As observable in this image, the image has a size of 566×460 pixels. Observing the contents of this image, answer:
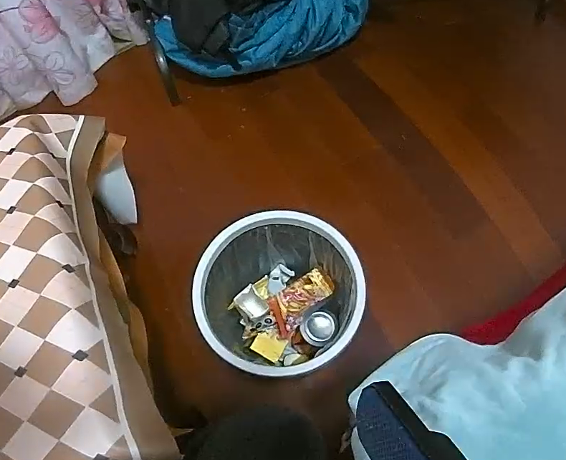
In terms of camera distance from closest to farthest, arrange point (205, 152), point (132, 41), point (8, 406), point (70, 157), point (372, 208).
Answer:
1. point (8, 406)
2. point (70, 157)
3. point (372, 208)
4. point (205, 152)
5. point (132, 41)

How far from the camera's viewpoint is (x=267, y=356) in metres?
0.75

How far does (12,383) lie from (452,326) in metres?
0.79

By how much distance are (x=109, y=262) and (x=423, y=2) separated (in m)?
1.33

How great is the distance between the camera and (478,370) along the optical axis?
0.28m

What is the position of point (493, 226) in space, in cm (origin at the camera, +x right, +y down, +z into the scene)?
(49.2, -1.6, 94.1)

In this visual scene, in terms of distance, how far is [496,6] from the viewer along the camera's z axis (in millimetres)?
1317

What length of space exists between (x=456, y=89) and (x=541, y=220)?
0.42 metres

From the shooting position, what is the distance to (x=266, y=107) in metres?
1.15

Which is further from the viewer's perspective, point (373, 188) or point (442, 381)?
point (373, 188)

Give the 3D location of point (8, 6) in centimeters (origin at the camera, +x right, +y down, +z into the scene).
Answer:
(-68.0, -62.1, 89.5)

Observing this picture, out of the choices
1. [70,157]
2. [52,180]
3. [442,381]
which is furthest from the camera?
[70,157]

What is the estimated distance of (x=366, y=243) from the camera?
37.30 inches

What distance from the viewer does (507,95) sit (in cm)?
111.9

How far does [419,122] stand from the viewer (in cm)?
109.1

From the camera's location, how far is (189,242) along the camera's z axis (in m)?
0.98

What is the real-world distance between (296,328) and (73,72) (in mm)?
1020

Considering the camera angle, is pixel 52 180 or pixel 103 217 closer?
pixel 52 180

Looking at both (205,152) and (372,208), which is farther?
(205,152)

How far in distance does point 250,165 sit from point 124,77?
571 mm

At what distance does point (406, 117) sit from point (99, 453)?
1.02 metres

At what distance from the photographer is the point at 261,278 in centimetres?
79.5

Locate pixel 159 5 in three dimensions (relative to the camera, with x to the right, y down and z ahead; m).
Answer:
(-0.323, -0.663, 1.137)
